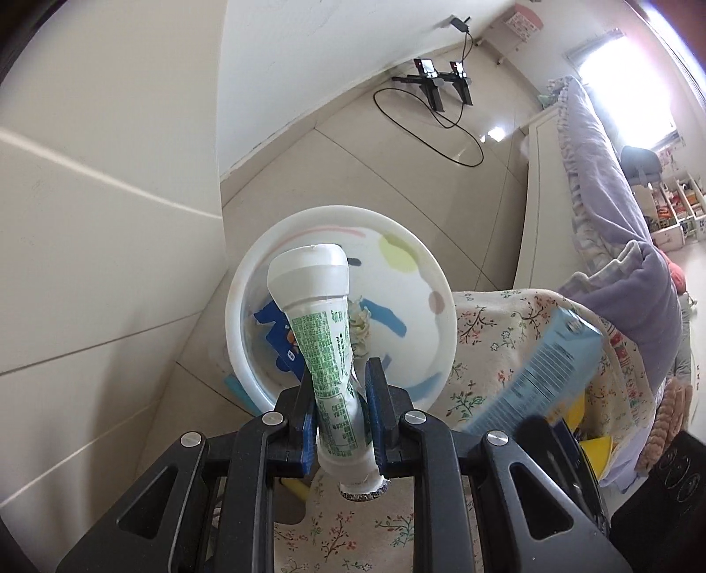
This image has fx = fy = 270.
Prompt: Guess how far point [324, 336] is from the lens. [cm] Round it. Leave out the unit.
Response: 9

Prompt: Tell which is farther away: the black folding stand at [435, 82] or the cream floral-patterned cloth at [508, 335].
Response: black folding stand

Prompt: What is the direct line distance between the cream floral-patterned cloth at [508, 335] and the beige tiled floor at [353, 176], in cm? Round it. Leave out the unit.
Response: 52

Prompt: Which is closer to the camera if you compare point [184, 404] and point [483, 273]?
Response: point [184, 404]

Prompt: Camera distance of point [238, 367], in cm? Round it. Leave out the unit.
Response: 17

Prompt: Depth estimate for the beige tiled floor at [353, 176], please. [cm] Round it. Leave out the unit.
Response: 62

